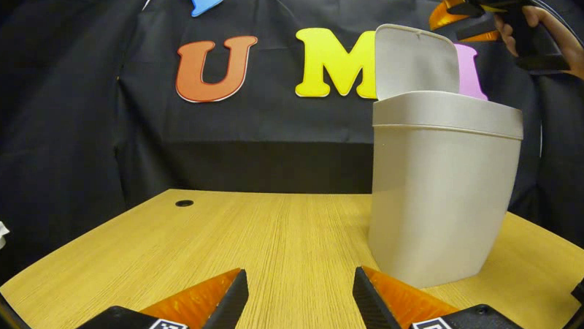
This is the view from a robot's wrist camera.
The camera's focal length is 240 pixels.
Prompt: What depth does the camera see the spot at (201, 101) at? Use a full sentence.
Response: The z-distance from the camera to the spot at (201, 101) is 27.4 inches.

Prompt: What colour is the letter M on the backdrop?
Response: Yellow.

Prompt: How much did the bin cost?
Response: The photo can't tell me that.

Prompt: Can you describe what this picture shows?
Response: A pale bin with its lid open stands on a wooden table in front of a black backdrop with colourful letters, with orange and black gripper fingers at the bottom edge and a hand holding another orange and black device at the upper right.

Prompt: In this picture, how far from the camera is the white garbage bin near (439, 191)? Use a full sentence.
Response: From the lens, the white garbage bin near (439, 191) is about 8.7 inches away.

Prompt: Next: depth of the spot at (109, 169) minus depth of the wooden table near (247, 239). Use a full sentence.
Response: The offset in depth of the spot at (109, 169) relative to the wooden table near (247, 239) is 9.8 inches.

